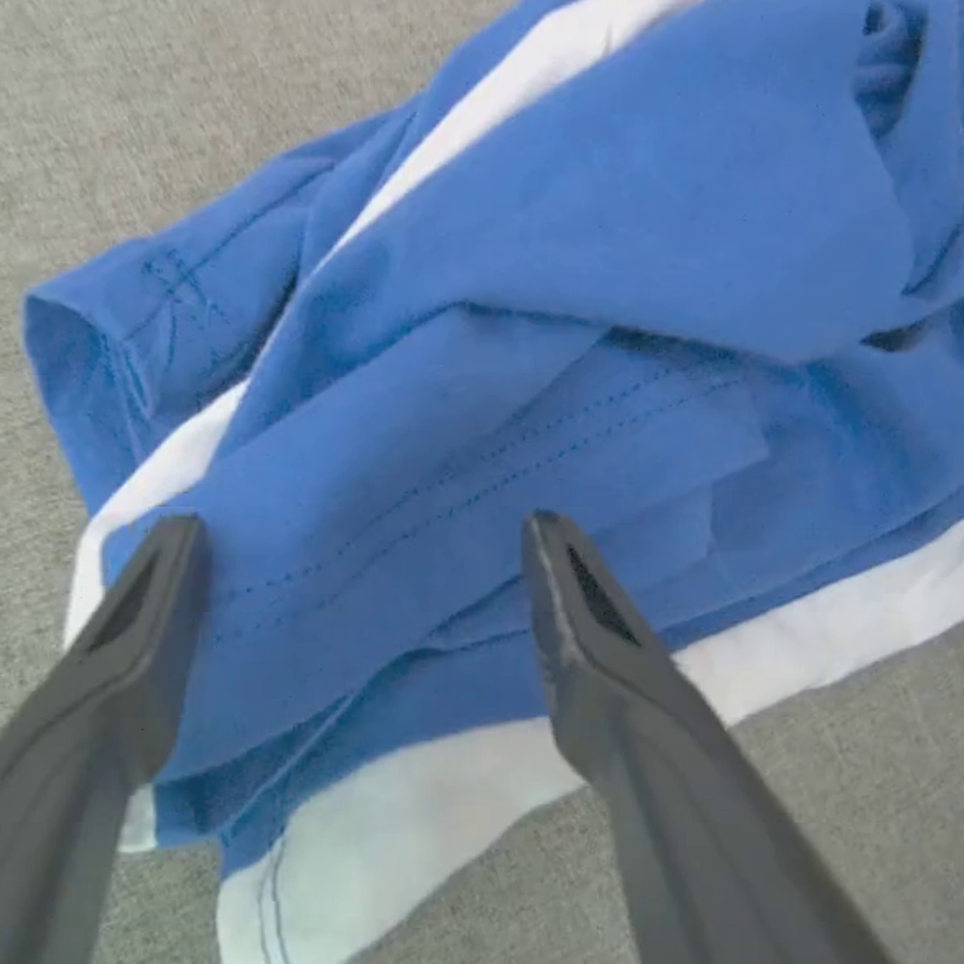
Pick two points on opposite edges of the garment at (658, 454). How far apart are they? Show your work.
True span ≈ 13.9 cm
Edges: (441, 70), (793, 691)
Apparent span = √((793 − 441)² + (691 − 70)²) = 714 px
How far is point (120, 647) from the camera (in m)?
0.081
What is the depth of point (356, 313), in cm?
11.9
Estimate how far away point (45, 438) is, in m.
0.150
